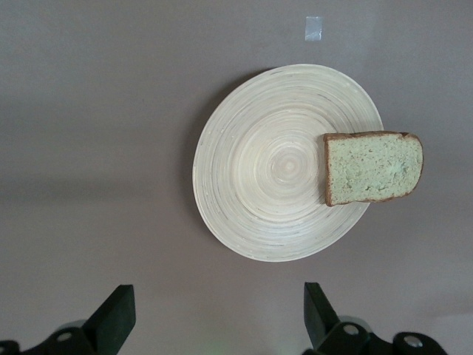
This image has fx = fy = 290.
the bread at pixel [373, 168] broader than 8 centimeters yes
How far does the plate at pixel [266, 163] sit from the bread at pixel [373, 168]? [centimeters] about 16.5 centimeters
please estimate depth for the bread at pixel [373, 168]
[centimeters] about 43.8 centimeters
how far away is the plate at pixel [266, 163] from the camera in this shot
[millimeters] about 439 millimeters
